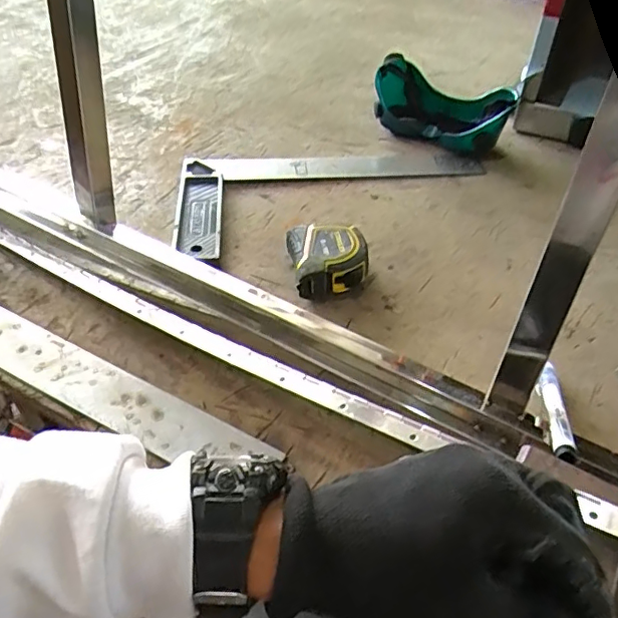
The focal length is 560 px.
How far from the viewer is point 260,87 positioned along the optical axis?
34.07 inches

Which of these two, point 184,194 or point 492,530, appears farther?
point 184,194

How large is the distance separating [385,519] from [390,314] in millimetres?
285

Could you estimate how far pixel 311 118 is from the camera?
779 millimetres

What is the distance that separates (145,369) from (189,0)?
1.095 metres

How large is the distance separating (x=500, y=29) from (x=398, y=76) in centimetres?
46.0

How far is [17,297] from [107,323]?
0.096 metres

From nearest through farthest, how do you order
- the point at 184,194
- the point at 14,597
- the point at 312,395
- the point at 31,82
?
the point at 14,597 → the point at 312,395 → the point at 184,194 → the point at 31,82

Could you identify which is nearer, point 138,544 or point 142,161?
point 138,544

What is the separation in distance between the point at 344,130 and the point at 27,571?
670 millimetres

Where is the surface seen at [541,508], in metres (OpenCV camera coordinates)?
(0.096, 0.082, 0.231)

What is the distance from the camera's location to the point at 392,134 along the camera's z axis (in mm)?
752

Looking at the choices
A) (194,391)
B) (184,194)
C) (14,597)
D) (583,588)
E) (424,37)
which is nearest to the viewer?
(14,597)

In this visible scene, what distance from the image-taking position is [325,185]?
2.153 ft

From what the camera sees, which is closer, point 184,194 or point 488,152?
point 184,194

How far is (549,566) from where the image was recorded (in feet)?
0.758

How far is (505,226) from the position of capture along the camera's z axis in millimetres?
599

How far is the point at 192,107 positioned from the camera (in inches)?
31.64

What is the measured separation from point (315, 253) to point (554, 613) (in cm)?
33.4

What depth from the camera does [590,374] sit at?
1.467ft

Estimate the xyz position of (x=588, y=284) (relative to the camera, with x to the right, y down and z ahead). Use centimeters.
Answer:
(26.0, -2.3, 52.3)

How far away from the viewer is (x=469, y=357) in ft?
1.523

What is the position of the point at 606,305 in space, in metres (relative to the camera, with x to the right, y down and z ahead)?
(0.267, -0.003, 0.505)
